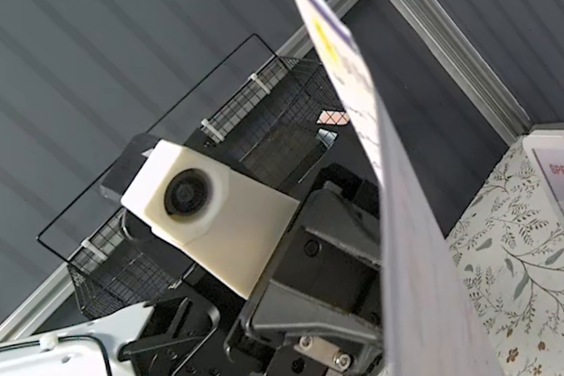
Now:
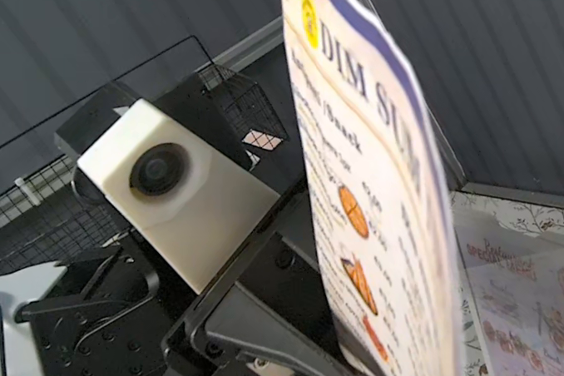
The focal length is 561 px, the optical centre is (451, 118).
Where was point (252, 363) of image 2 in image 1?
moved
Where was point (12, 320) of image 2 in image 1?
moved
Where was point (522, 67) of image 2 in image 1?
out of view
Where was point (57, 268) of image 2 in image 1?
moved
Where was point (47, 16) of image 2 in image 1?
[126, 42]
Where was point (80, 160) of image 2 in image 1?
moved
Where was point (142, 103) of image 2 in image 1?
moved
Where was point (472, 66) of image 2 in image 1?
[521, 8]
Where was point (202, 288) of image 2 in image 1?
moved
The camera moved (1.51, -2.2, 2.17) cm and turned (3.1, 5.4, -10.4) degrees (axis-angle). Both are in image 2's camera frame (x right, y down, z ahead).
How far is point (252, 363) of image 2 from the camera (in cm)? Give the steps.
Match in image 1: it moved, so can't triangulate
Estimated depth: about 23.4 cm
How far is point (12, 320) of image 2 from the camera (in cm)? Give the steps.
Match in image 1: it moved, so can't triangulate
Estimated depth: about 29.1 cm
